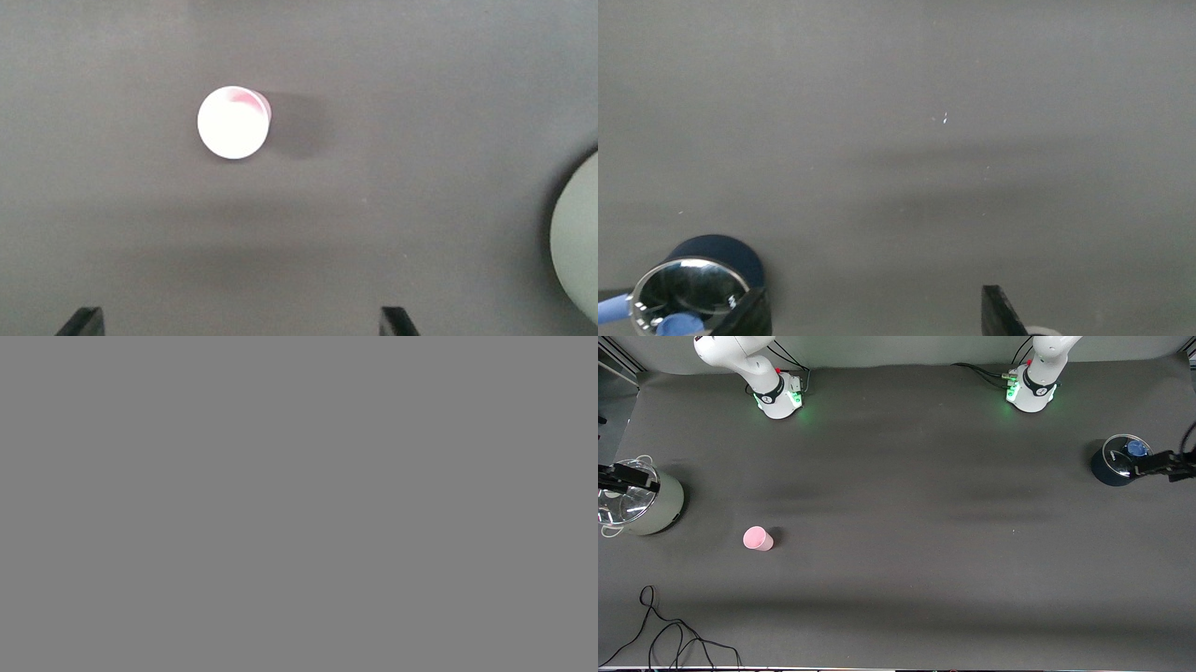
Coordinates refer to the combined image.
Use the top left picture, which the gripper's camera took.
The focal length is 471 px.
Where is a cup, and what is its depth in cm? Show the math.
Location: (232, 122)
Edge pixels: (197, 122), (269, 122)
Span in pixels = 269 - 197 = 72 px
Physical span ≈ 8.4 cm
Distance = focal length × physical span / span in pixels = 471 × 8.4 / 72 = 55.0 cm
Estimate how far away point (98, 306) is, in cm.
66.6
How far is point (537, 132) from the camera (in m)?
0.53
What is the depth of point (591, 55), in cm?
50.4
